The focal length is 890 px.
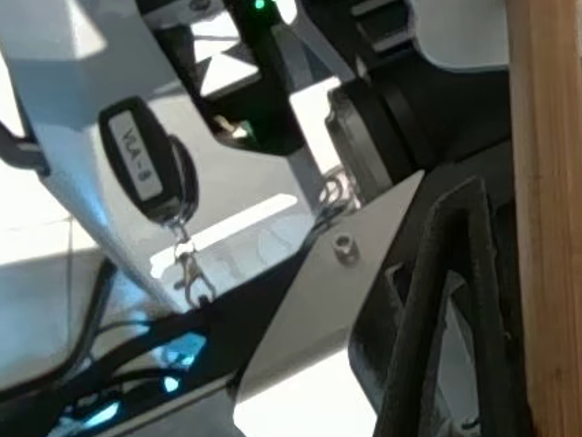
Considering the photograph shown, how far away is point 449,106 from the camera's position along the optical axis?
0.437 metres

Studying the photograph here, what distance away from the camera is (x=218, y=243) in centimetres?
73.2

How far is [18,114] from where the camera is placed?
625 mm

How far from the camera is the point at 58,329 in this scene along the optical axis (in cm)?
124.3

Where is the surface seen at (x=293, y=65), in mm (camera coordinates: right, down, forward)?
(4, -116, 685)

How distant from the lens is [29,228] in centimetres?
106.0

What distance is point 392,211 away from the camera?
392 mm

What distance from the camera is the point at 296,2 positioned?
627 mm

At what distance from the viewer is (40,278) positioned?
44.89 inches

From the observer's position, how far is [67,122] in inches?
23.46
